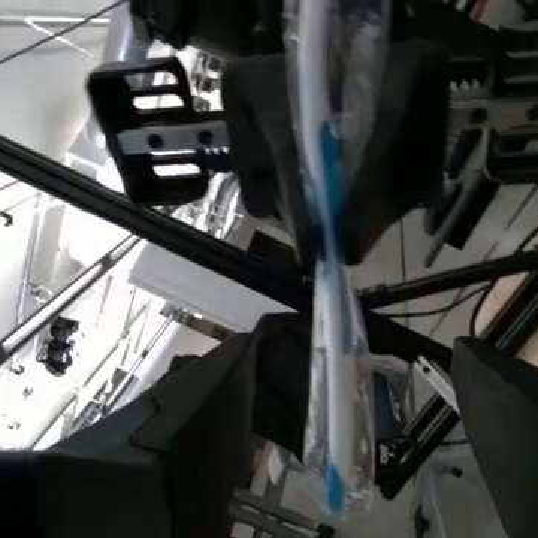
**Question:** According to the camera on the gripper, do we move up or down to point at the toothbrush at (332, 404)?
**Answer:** down

